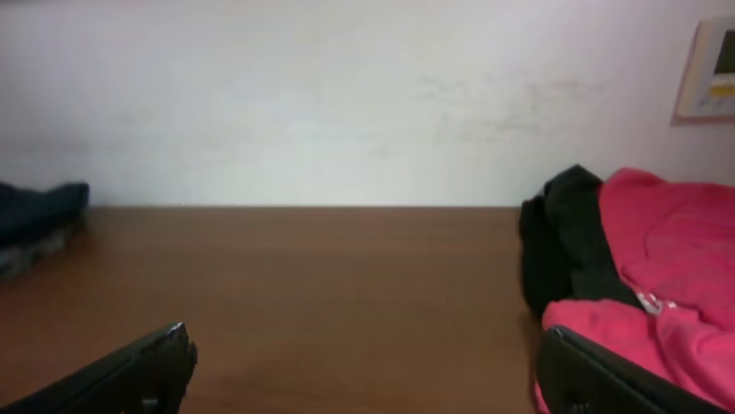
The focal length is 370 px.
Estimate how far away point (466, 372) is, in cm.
31.8
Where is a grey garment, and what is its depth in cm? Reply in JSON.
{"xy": [18, 257], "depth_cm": 53.2}
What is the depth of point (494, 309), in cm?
38.7
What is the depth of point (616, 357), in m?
0.072
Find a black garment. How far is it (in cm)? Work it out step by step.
Pixel: (567, 265)
Endpoints: (521, 264), (604, 237)
Size in the image = sqrt((604 - 521)^2 + (264 - 237)^2) = 87 px
Actual size ≈ 10.2 cm
Depth = focal length * actual size / size in the image = 370 * 10.2 / 87 = 43.4 cm
